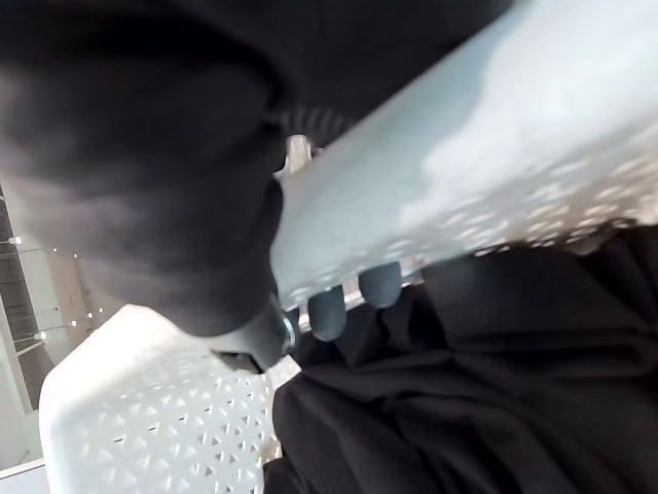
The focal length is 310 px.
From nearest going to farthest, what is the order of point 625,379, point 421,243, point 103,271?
point 103,271
point 421,243
point 625,379

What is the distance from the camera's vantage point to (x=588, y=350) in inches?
5.05

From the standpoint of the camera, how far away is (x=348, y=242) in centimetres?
7.7

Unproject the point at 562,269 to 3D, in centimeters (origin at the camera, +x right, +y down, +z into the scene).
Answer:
(11.0, 0.5, 14.2)

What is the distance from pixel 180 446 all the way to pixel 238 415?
0.039 m

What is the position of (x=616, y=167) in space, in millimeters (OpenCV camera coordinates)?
(67, -21, 70)

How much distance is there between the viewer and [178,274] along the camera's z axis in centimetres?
5.9

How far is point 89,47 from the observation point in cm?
3.4

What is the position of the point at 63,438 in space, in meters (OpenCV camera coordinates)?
(-0.140, 0.098, 0.168)

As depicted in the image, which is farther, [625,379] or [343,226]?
[625,379]

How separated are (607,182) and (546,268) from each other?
0.073 meters

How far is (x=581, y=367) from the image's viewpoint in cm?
12.4

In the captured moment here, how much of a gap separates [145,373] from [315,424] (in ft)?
0.288

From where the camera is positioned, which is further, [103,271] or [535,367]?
[535,367]

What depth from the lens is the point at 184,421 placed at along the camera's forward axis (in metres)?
0.201

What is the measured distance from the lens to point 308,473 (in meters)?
0.162

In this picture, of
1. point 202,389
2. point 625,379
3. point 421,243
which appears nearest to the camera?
point 421,243

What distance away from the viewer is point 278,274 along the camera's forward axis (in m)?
0.088

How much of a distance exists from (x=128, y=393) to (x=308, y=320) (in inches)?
4.68

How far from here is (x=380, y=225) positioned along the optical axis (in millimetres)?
73

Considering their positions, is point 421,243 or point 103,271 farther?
point 421,243

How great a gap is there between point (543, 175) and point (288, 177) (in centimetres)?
5.4

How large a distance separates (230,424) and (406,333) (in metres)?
0.140
